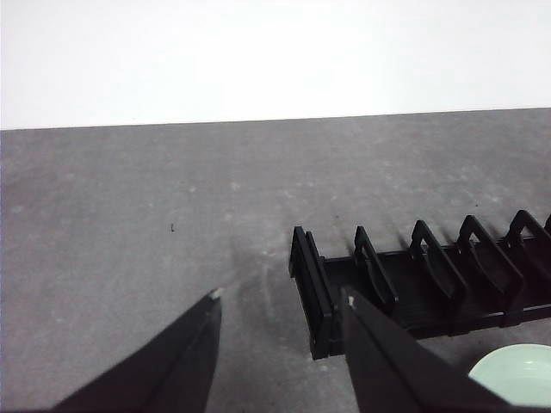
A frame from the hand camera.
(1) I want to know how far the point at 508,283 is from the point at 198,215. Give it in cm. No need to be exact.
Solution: 40
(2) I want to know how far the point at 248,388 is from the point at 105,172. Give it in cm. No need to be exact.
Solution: 42
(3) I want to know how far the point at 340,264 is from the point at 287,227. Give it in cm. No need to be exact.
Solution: 10
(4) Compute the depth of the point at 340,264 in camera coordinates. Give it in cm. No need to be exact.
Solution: 50
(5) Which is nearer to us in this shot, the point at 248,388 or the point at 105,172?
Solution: point at 248,388
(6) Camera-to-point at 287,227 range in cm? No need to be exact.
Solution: 55
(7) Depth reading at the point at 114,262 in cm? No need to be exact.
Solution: 49
